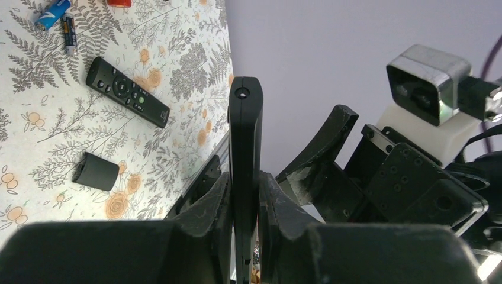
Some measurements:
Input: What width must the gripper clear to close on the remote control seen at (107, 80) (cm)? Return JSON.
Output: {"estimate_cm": 3.5}
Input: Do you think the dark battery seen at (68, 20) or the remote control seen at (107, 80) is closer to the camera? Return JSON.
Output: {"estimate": "dark battery"}
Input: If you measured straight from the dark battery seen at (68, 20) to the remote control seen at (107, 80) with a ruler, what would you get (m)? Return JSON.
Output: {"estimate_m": 0.071}
